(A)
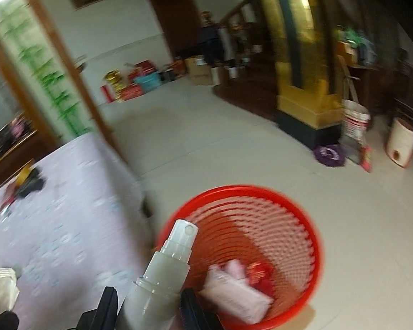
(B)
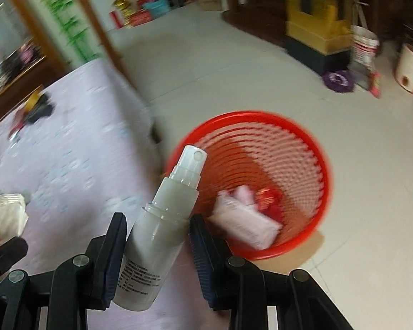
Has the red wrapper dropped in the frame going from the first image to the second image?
no
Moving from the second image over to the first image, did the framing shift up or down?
up
